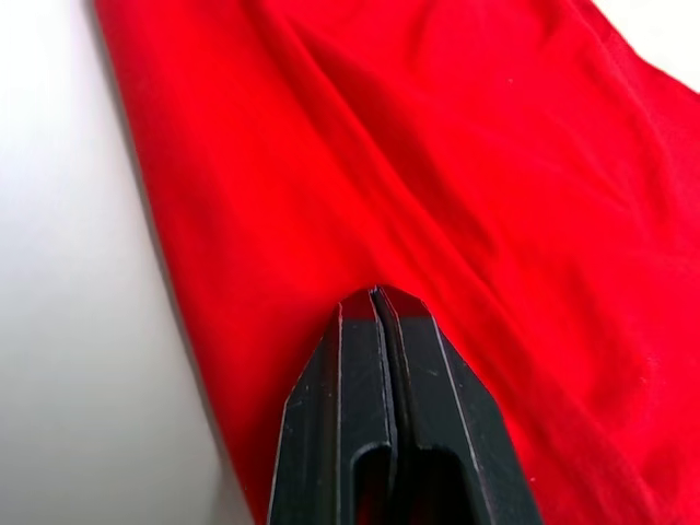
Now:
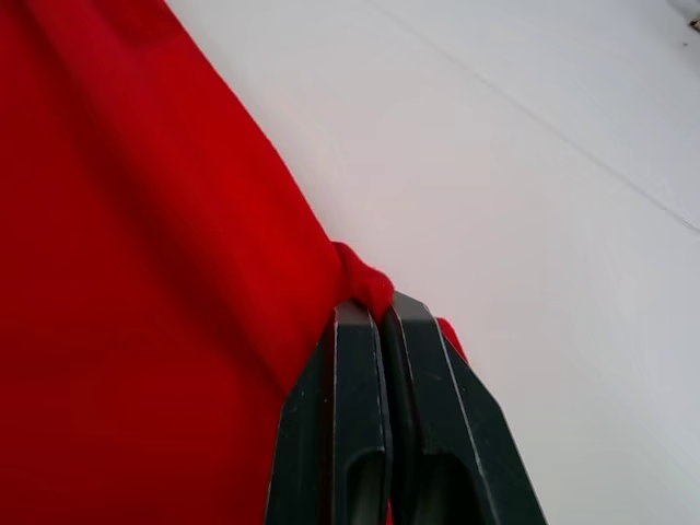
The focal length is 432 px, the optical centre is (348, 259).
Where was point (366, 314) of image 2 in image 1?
on the gripper
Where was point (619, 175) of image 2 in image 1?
out of view
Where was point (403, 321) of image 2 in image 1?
on the gripper
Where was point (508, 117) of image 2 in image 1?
out of view
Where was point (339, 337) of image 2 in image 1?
on the gripper
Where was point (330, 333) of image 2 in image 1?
on the gripper
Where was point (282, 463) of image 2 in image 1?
on the gripper
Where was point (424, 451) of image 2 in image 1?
on the gripper
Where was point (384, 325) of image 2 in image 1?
on the gripper
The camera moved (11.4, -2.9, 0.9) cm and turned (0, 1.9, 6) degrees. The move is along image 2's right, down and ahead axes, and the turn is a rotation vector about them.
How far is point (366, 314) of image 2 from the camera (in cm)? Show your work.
Same point in image 1: it moves with the camera, so can't triangulate
Depth ≈ 7.8 cm
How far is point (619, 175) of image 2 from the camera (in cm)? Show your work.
Same point in image 1: out of view, so can't triangulate
Depth ≈ 20.8 cm
